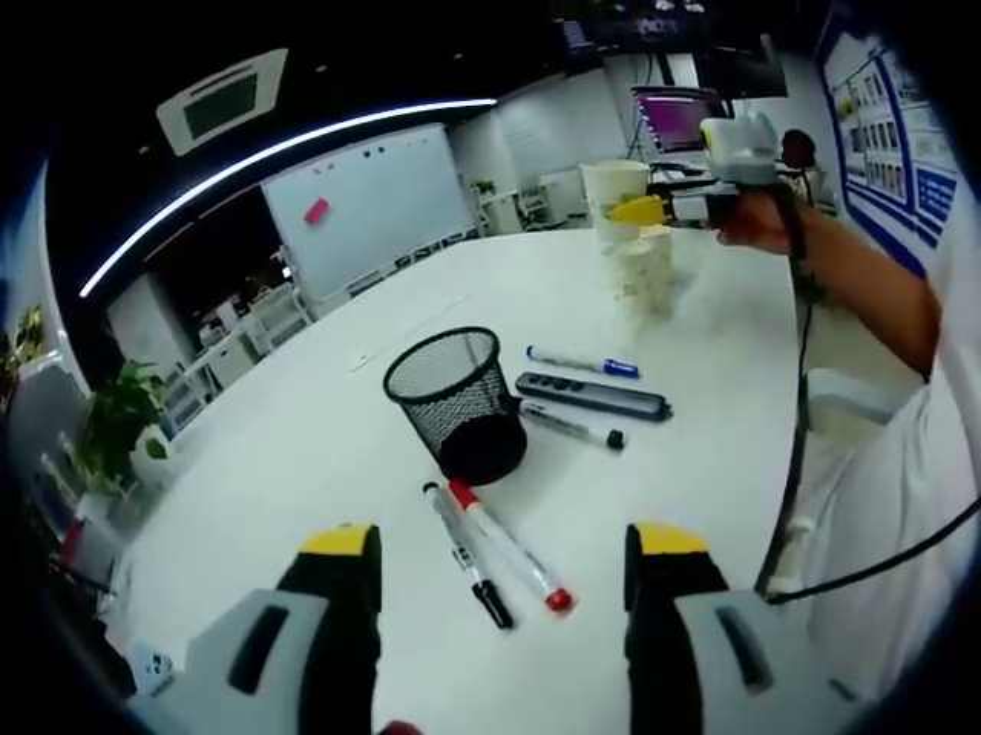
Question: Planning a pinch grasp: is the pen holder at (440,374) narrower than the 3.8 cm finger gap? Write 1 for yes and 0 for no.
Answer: 0

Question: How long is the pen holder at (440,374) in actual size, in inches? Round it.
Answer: 5 in.

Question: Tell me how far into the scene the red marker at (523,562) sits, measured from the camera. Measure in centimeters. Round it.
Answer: 17 cm.

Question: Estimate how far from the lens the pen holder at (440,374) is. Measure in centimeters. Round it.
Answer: 26 cm.

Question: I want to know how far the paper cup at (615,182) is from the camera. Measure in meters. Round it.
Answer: 0.26 m.

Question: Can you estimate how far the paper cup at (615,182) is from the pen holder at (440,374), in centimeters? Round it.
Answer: 24 cm.

